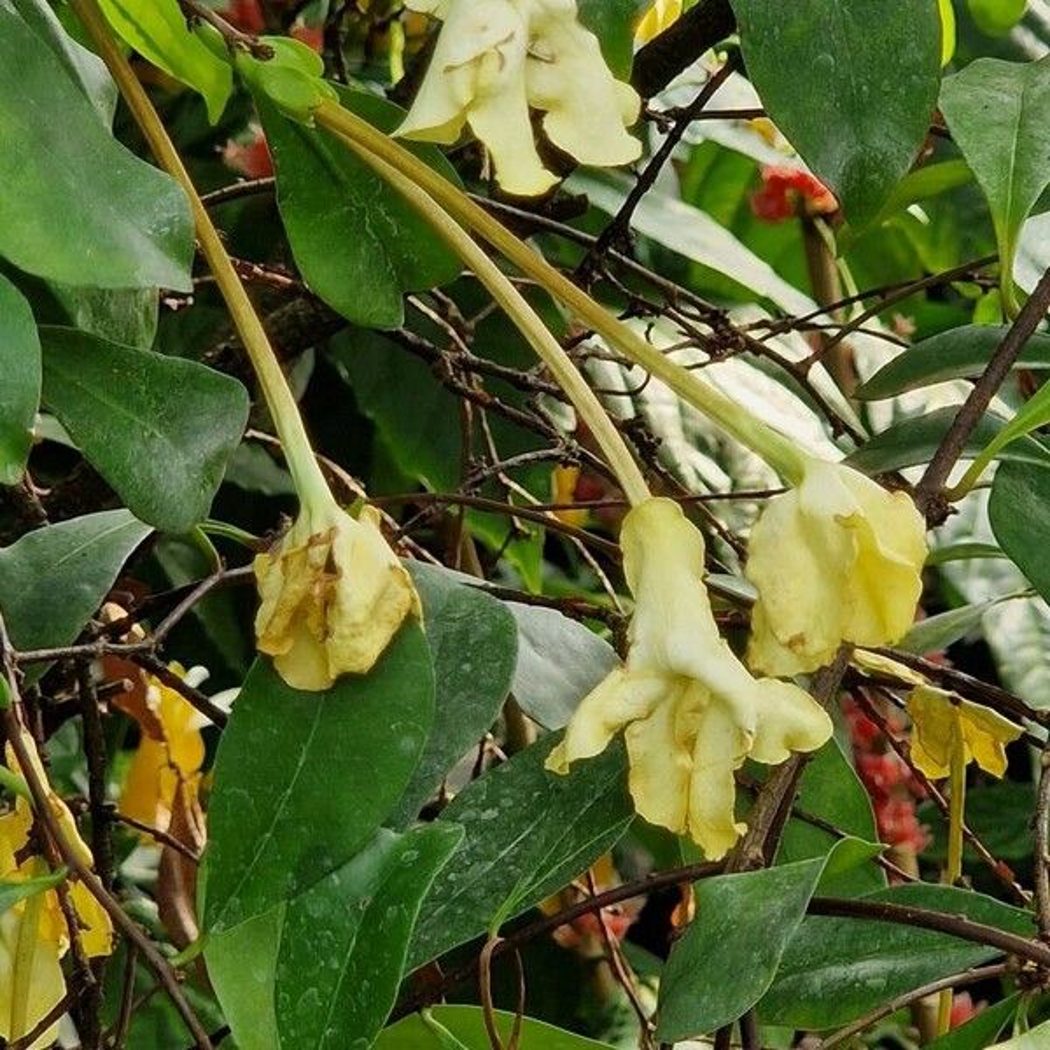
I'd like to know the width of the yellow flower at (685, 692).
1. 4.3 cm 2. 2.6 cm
1

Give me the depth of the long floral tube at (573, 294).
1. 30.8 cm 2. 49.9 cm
2

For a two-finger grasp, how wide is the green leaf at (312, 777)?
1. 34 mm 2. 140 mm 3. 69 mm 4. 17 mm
1

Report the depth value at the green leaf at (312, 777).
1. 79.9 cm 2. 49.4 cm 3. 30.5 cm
2

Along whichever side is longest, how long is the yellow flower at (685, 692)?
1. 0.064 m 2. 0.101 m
1

